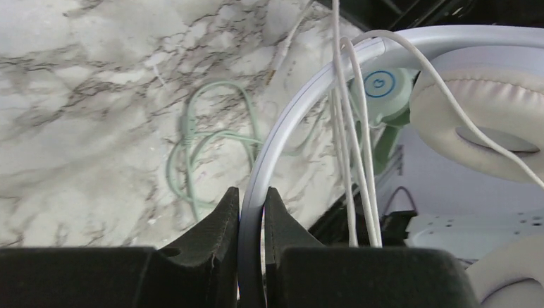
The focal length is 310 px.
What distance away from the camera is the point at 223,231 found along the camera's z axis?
0.292 feet

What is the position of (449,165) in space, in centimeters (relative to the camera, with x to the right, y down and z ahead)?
(43.6, 2.8, 74.7)

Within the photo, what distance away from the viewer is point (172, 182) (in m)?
0.30

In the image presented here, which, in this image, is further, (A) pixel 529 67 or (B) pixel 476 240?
(B) pixel 476 240

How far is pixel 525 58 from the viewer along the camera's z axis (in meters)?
0.12

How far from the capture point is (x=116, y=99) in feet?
0.81

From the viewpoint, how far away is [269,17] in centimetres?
36.2

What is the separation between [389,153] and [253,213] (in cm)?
55.7

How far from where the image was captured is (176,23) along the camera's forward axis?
27.3cm

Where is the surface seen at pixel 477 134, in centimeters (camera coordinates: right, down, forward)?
(8.8, -0.8, 13.0)

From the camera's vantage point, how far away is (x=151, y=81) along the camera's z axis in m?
0.27

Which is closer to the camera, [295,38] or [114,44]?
[114,44]

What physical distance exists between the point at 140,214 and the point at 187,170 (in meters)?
0.06

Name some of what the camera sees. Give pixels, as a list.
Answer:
- white headband (277, 122)

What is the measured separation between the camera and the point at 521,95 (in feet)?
0.38

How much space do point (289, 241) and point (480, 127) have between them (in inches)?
4.37

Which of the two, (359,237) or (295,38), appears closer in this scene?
(295,38)

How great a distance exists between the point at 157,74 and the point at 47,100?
87mm
